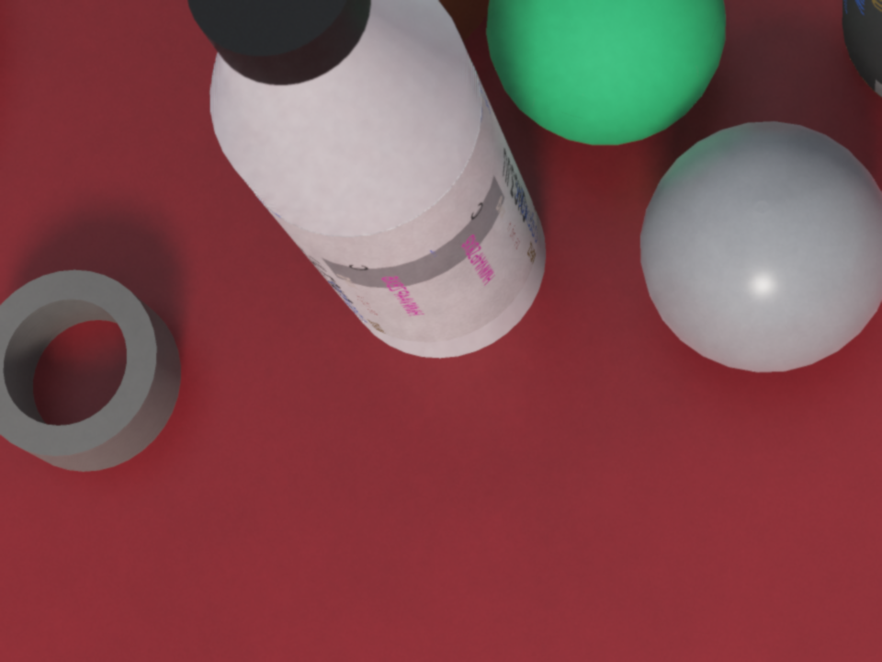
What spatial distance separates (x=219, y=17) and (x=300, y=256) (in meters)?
0.164

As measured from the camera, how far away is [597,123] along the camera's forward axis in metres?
0.453

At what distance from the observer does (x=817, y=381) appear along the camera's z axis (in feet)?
1.518

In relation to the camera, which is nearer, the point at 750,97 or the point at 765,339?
the point at 765,339

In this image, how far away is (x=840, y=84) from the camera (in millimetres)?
481

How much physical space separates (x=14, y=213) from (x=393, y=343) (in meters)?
0.112

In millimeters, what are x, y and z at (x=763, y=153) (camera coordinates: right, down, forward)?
(70, -39, 424)

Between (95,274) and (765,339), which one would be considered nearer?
(765,339)

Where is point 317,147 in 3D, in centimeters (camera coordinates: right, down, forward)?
(-2.3, -3.4, 36.1)

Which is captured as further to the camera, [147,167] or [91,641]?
[147,167]

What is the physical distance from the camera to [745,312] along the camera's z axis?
0.422m

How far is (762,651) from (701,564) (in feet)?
0.079

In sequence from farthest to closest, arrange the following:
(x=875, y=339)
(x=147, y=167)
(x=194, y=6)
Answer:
(x=147, y=167), (x=875, y=339), (x=194, y=6)

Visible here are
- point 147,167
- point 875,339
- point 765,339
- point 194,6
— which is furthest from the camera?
point 147,167

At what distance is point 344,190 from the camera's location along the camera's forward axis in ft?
1.216

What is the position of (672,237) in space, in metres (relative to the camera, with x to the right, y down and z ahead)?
(0.051, -0.020, 0.428)

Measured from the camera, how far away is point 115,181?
51.1 cm

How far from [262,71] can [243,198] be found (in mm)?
166

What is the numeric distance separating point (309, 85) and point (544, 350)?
0.146 metres

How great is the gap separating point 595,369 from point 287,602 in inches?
3.68

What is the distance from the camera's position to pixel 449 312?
44.7cm

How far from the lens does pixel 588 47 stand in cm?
44.0

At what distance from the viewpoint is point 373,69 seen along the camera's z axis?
0.353 metres
